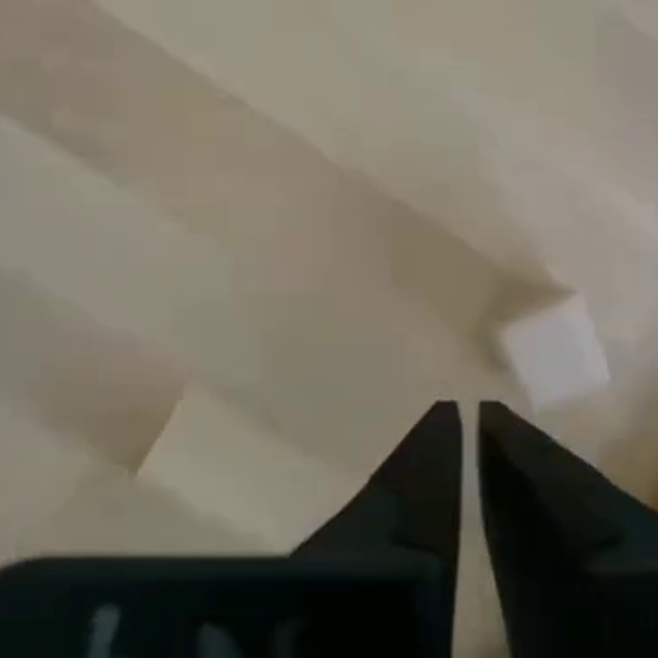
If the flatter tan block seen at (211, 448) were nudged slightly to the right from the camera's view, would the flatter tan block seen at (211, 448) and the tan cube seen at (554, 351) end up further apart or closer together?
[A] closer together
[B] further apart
A
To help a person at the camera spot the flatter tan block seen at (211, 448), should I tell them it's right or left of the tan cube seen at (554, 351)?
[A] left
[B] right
A
